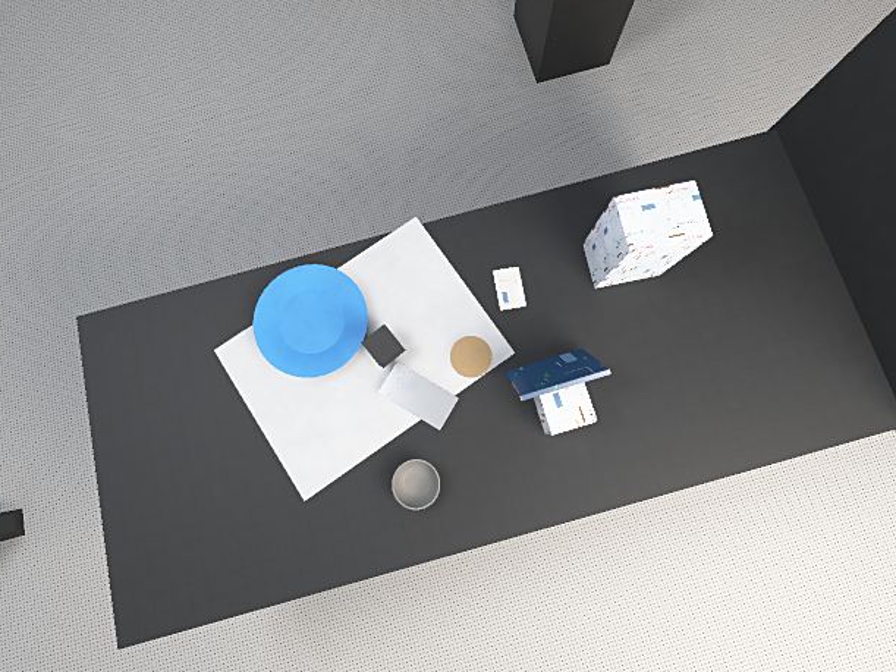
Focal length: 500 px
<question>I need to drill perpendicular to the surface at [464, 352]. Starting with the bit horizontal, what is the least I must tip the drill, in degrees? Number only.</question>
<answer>90</answer>
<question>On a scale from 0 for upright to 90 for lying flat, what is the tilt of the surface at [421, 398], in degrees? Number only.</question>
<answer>90</answer>
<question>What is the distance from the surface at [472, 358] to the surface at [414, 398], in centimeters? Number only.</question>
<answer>14.1</answer>
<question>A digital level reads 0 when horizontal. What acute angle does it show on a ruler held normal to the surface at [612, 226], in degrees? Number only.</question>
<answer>0</answer>
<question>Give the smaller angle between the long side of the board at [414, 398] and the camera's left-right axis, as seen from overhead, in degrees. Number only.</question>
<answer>31</answer>
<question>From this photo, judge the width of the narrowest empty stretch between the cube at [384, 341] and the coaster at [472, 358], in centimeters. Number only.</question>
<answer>9.0</answer>
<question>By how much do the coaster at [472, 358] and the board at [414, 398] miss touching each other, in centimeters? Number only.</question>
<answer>4.1</answer>
